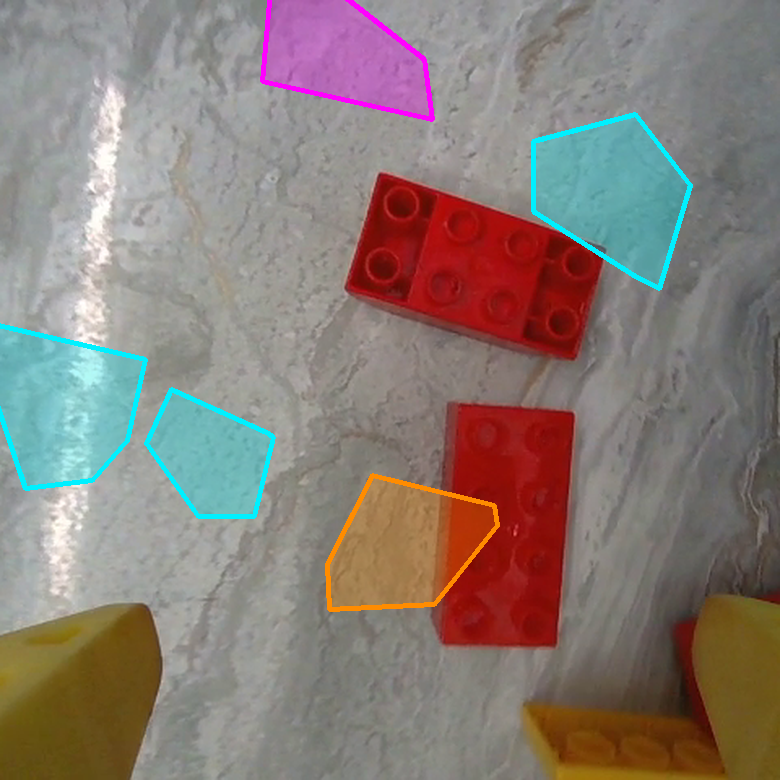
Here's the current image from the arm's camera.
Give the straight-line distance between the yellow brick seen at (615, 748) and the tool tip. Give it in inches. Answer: 4.5 inches from the fingertips.
